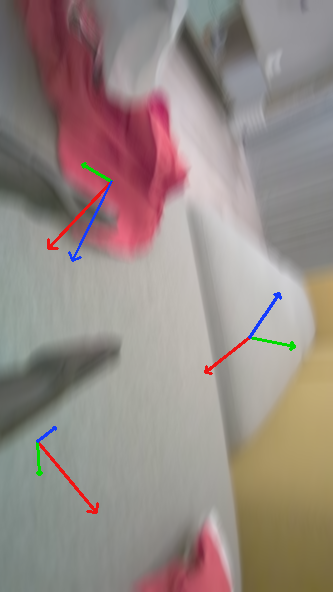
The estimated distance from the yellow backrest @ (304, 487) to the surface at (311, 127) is 398.3 centimetres.
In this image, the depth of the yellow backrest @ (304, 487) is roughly 52.2 centimetres.
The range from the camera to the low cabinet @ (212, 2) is 171.2 centimetres.
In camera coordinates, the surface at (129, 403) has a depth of 21.7 centimetres.
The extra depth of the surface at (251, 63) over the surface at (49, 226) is 205.4 centimetres.
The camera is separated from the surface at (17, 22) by 18.6 centimetres.
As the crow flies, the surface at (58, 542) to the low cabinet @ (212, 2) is 260.6 centimetres.
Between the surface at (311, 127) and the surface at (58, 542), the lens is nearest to the surface at (58, 542).
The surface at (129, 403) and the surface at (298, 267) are 362.3 centimetres apart.
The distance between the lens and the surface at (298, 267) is 345.9 centimetres.
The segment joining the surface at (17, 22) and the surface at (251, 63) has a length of 276.9 centimetres.
